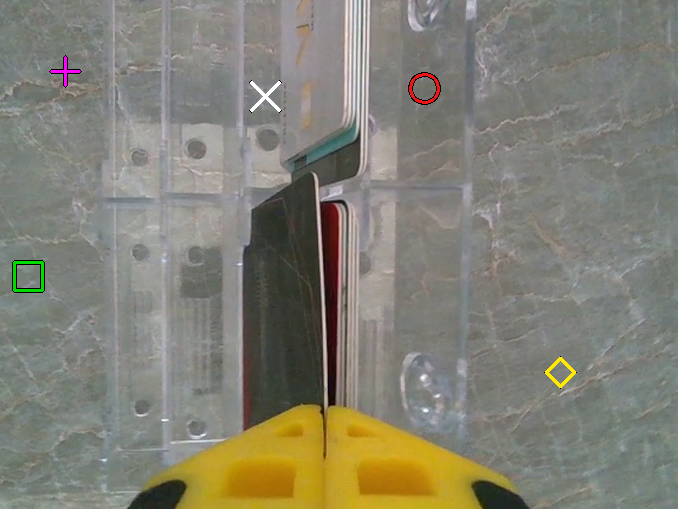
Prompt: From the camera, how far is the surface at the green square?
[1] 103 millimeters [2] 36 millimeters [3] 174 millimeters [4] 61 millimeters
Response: [3]

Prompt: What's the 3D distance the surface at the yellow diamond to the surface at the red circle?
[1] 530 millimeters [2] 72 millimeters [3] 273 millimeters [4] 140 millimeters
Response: [4]

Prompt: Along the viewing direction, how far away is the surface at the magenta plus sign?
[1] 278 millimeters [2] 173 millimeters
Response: [2]

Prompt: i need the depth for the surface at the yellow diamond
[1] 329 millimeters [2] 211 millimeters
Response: [2]

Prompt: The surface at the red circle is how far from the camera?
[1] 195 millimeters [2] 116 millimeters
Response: [1]

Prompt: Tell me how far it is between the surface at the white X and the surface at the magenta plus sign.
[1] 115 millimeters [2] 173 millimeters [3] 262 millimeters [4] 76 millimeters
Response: [4]

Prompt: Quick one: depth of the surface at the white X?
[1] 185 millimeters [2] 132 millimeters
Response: [1]

